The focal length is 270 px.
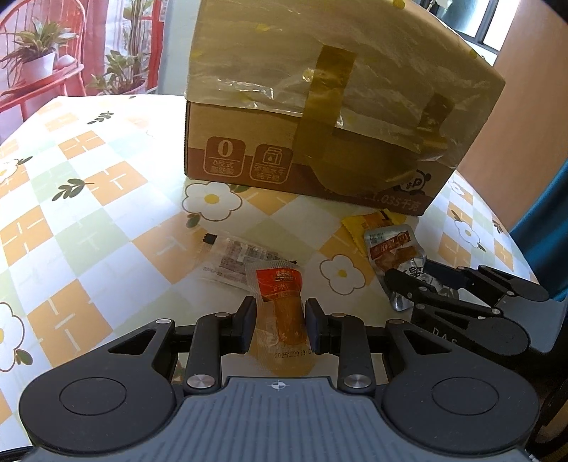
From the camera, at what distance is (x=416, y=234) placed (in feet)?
0.956

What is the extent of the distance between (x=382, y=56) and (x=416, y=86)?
44 mm

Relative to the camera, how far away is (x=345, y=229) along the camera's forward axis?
26.3 centimetres

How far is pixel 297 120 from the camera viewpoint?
20.7cm

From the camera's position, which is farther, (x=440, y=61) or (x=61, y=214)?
(x=61, y=214)

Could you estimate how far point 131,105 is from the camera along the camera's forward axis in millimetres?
343

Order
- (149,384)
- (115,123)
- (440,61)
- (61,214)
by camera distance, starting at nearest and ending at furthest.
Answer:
(149,384)
(440,61)
(61,214)
(115,123)

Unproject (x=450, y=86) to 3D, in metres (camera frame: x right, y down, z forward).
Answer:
(0.156, -0.142, 0.175)

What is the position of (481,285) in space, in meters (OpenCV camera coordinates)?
(0.184, 0.040, 0.189)

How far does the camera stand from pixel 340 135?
0.214 meters

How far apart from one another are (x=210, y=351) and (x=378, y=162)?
229mm

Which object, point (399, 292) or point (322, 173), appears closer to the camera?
point (399, 292)

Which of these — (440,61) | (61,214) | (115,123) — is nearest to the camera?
(440,61)

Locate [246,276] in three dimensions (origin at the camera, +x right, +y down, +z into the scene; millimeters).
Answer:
(-25, 26, 196)

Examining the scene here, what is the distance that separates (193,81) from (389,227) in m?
0.226

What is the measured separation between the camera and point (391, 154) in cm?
23.2

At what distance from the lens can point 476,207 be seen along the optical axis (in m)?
0.407

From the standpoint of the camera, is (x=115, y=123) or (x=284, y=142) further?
(x=115, y=123)

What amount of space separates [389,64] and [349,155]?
3.70 inches

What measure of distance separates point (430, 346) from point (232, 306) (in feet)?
0.442

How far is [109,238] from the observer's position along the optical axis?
0.611 ft

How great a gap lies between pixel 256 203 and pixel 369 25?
19.2 centimetres

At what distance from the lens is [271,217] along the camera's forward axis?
24.8 centimetres
